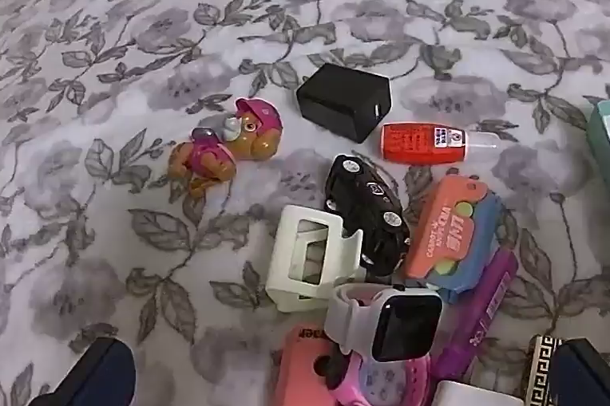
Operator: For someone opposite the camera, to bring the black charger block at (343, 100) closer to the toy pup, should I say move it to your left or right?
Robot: right
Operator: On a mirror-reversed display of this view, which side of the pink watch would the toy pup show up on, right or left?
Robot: right
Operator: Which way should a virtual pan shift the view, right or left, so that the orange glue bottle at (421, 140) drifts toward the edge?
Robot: left
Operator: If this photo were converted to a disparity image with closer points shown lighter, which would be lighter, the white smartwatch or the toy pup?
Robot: the white smartwatch
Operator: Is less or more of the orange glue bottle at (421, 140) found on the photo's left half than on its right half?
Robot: less
